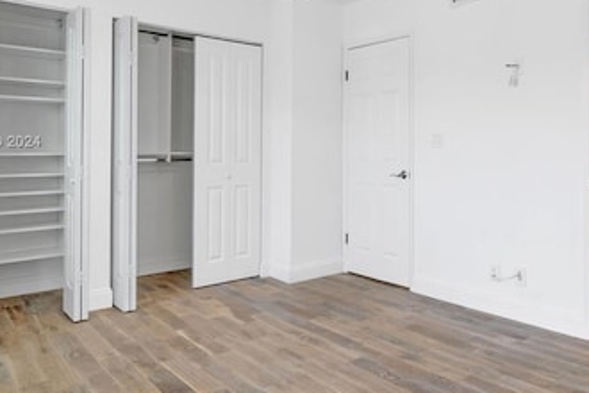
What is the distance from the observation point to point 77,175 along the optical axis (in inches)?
155

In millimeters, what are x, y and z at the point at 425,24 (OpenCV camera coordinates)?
(1091, -1431, 3920)

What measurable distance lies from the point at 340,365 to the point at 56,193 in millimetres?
2992

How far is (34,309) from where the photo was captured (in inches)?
169

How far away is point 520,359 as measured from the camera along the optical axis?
9.13 ft

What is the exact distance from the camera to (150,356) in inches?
127

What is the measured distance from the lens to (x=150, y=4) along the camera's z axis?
13.6 feet

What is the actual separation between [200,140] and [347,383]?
261 centimetres

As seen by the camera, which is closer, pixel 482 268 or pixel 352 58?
pixel 482 268

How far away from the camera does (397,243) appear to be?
4.37 metres

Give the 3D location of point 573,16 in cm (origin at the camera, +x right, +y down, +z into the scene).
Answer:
(179, -115, 287)

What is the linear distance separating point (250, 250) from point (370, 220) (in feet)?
3.76

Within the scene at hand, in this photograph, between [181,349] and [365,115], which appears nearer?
[181,349]

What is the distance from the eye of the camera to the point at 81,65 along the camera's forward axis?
3.86 m

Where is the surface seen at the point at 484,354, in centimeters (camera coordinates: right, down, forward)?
(112, 92, 289)

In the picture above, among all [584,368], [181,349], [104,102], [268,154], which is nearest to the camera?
[584,368]

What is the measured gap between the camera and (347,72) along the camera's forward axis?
15.6 ft

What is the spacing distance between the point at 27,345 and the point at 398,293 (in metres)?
2.55

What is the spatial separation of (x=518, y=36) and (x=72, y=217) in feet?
11.3

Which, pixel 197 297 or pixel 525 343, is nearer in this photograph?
pixel 525 343

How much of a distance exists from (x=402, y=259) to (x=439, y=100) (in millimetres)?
1405

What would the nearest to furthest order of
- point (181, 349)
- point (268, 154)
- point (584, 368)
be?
point (584, 368)
point (181, 349)
point (268, 154)

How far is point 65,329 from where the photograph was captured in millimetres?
3782
